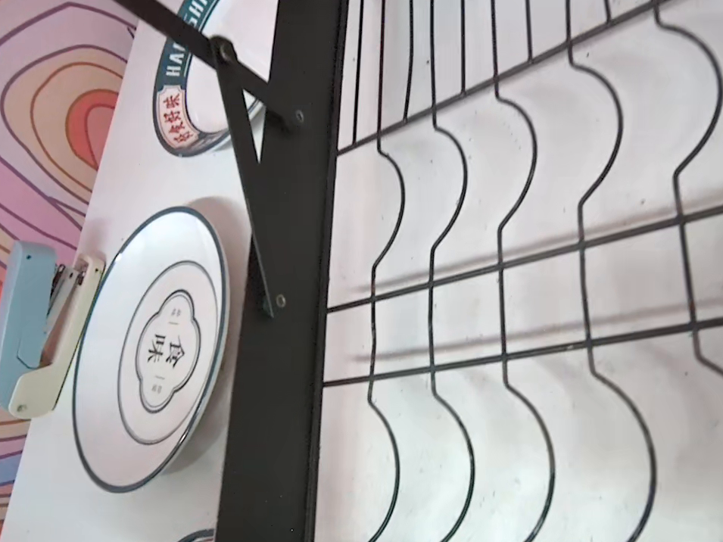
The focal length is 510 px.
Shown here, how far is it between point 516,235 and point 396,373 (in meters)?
0.08

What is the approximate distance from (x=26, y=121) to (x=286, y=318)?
0.53 metres

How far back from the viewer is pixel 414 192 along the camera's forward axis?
0.827 ft

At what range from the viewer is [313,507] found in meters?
0.24

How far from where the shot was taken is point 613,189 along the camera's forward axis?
18.6 cm

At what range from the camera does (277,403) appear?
238 millimetres

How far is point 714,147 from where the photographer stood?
167 millimetres

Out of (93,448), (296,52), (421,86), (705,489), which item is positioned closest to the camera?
(705,489)

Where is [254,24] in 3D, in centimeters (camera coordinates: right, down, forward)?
(-8.7, -19.4, 48.5)

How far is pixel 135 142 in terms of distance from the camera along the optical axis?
57.6cm

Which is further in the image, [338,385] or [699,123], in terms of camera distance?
[338,385]

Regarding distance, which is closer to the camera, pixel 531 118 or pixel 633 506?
pixel 633 506

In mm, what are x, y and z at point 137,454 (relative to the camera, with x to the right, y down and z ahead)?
(-163, 130, 391)

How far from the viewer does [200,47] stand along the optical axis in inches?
9.42

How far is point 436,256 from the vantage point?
0.23 m

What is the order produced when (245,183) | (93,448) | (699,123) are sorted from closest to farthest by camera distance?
(699,123)
(245,183)
(93,448)

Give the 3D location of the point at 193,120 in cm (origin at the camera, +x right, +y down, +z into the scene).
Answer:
(-14.1, -11.8, 48.7)

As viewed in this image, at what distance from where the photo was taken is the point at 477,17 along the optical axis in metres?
0.26

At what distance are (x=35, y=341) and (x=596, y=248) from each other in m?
0.51

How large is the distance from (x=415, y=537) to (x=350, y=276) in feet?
0.40

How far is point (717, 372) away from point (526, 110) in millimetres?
128

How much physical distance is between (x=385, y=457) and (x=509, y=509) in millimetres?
61

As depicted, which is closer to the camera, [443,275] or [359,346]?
[443,275]
